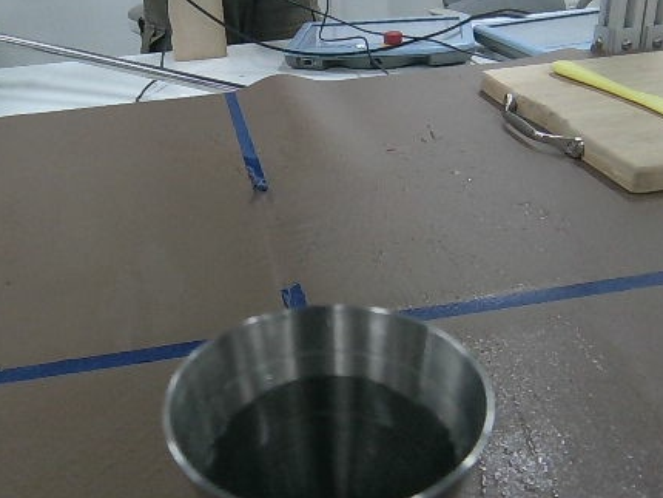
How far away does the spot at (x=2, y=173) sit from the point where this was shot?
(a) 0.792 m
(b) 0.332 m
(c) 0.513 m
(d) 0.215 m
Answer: c
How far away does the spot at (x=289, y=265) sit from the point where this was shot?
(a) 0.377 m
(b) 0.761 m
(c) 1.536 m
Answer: a
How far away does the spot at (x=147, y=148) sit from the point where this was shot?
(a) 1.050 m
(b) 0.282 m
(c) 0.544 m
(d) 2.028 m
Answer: c
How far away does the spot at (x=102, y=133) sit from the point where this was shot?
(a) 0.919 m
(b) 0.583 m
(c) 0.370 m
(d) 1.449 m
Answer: b
